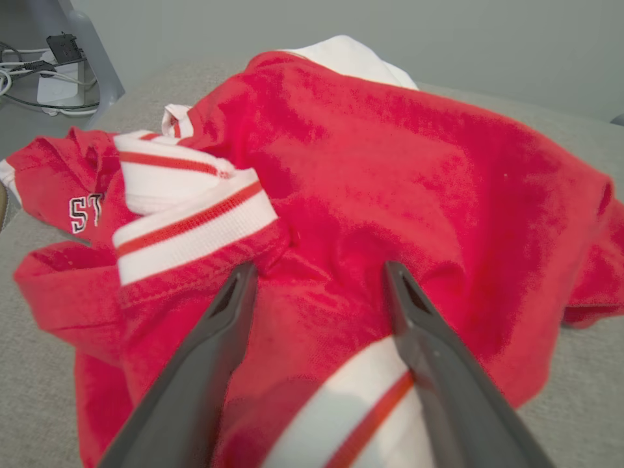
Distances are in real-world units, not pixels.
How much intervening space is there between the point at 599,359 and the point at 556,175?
0.331 ft

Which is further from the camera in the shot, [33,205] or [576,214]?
[33,205]

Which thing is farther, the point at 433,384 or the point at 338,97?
the point at 338,97

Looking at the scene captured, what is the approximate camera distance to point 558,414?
0.423 ft

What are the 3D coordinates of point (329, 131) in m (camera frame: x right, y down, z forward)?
(0.008, -0.046, 0.143)

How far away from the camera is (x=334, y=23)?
473mm

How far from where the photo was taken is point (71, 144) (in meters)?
0.170

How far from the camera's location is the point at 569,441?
124 millimetres

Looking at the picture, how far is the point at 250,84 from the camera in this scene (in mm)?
166

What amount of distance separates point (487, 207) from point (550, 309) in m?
0.044

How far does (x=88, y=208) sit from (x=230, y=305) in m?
0.124

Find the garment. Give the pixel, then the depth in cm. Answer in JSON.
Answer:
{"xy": [431, 176], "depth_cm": 12.8}

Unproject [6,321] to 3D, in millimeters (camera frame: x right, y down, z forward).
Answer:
(-146, 42, 155)

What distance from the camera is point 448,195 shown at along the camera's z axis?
124mm

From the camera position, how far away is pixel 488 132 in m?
0.129

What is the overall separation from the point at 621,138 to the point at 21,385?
16.27 inches

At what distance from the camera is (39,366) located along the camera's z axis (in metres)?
0.143

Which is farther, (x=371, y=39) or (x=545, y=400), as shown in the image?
(x=371, y=39)
